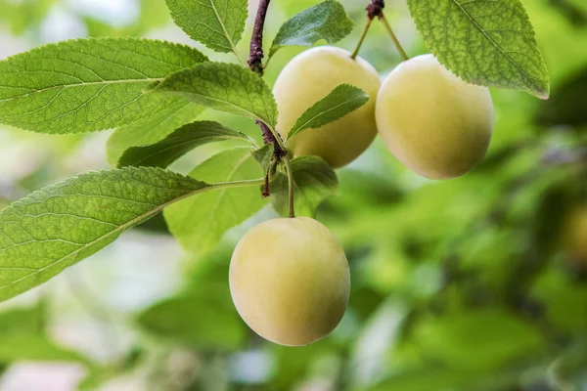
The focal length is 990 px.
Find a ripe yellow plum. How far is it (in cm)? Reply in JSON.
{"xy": [290, 281], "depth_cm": 26.3}
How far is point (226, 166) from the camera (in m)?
0.31
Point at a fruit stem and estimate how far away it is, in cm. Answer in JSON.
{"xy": [290, 185], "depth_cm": 27.4}
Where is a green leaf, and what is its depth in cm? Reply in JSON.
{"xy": [178, 145], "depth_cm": 28.2}
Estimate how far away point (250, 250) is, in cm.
26.8
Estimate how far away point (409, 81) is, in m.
0.29
